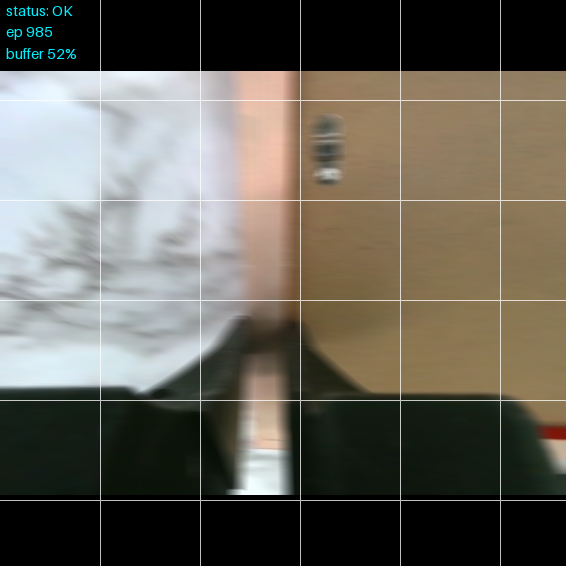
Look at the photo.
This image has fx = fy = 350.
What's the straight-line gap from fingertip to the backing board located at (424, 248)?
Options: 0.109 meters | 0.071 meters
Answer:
0.071 meters
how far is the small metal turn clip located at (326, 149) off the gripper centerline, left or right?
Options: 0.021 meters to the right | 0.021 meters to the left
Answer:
0.021 meters to the right
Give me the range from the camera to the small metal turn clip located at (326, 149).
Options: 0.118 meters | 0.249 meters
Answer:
0.118 meters
